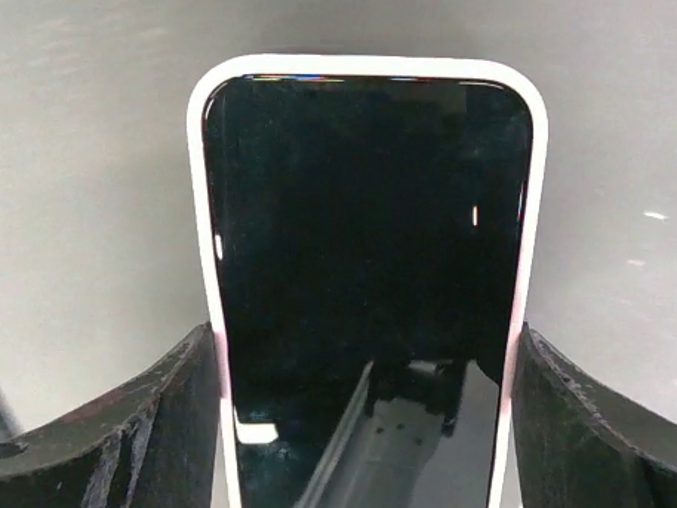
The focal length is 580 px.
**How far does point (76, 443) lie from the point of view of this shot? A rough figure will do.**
About 8 cm.

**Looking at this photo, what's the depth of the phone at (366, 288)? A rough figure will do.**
It's roughly 13 cm from the lens.

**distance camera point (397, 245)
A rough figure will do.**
Around 12 cm.

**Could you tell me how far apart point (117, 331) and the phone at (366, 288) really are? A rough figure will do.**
About 7 cm, straight-line.

